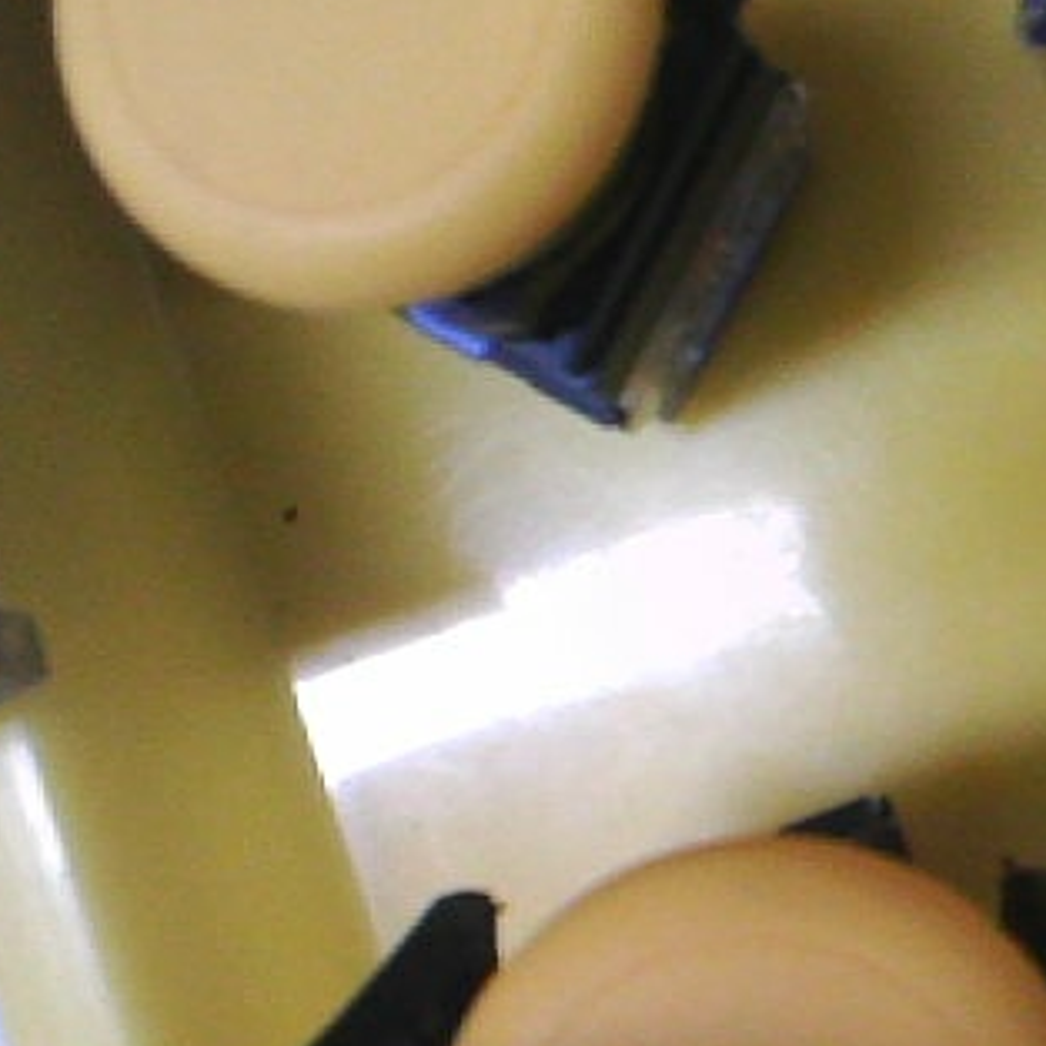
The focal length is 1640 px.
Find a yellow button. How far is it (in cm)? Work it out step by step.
Position in the image: (362, 25)
Edges: (61, 53), (653, 53)
Apparent span = 653 - 61 = 592 px
Actual span ≈ 3.7 cm
Depth = focal length × actual span / apparent span = 1640 × 3.7 / 592 = 10.2 cm
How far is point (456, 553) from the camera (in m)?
0.178
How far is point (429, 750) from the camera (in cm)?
17.9
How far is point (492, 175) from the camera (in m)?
0.099
